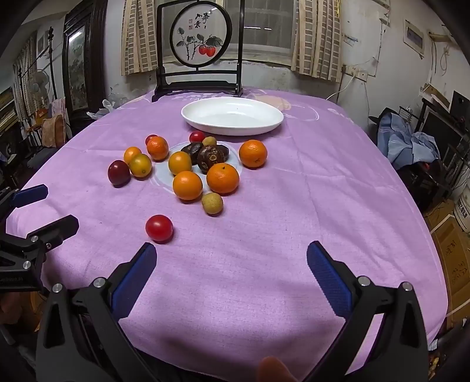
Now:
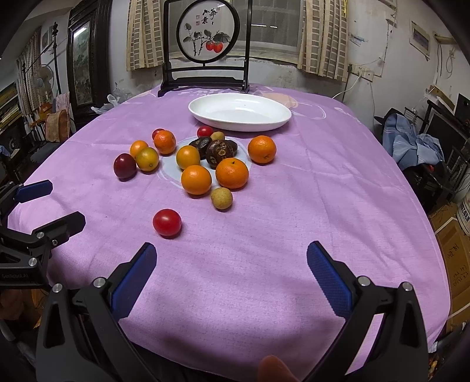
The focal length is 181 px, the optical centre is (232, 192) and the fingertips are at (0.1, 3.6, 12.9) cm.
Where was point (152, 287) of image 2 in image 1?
[145, 290]
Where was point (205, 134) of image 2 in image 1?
[197, 139]
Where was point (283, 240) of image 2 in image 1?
[272, 244]
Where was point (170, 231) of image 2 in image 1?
[162, 236]
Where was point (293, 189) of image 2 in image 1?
[282, 192]
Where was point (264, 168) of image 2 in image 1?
[254, 172]
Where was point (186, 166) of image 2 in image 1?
[178, 172]
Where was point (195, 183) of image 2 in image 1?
[186, 188]
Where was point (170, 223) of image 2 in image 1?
[162, 228]
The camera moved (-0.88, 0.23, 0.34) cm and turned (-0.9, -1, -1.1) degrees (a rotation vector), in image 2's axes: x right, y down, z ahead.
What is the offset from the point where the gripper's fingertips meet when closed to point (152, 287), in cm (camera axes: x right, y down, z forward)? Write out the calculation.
Match in image 1: (145, 290)
Lens distortion: too large to triangulate
Depth ≈ 13.7 cm
Right of the camera ≈ -7.3 cm
Down from the camera ≈ 8.7 cm
Offset = (right, down, depth) − fingertips = (-7.3, 8.7, 13.7) − (0.1, 3.6, 12.9) = (-7.4, 5.1, 0.8) cm
Is that point where the fingertips would close? no
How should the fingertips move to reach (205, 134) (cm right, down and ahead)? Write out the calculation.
Match in image 1: (197, 139)
Lens distortion: small
Corrected for the turn = (197, 139) rotated by (0.9, 1, 1.1) degrees = (201, 135)
Disparity in x = 201 − 205 = -4 px, too small to triangulate
Depth ≈ 32.8 cm
Right of the camera ≈ -5.2 cm
Down from the camera ≈ -10.9 cm
Offset = (right, down, depth) − fingertips = (-5.2, -10.9, 32.8) − (0.1, 3.6, 12.9) = (-5.3, -14.5, 19.9) cm
Is that point where the fingertips would close? no
